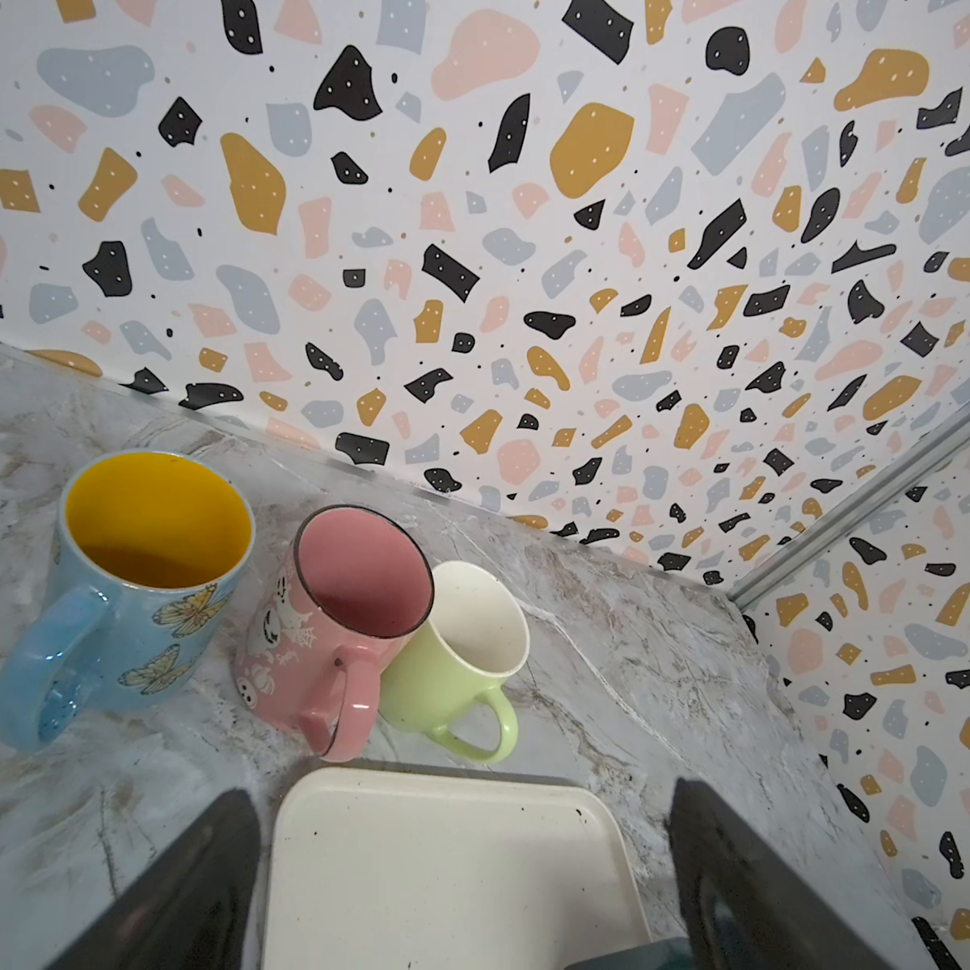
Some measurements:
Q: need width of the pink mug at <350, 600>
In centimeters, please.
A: Something like 7.5 cm.
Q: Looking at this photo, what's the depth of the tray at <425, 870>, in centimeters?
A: 33.9 cm from the camera.
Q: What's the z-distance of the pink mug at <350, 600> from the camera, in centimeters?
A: Roughly 36.8 cm from the viewpoint.
